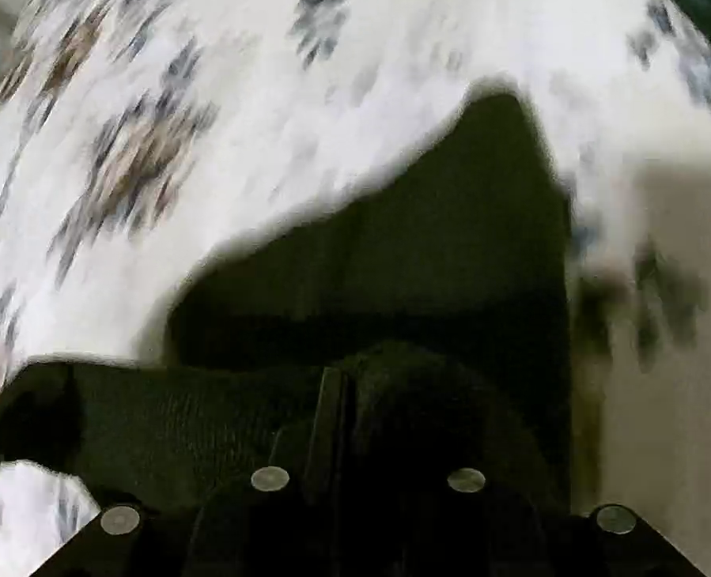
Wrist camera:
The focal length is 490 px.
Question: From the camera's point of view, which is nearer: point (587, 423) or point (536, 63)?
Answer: Point (587, 423)

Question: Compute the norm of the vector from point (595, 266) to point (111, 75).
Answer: 60.0 centimetres

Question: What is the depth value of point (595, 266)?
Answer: 23.9 centimetres

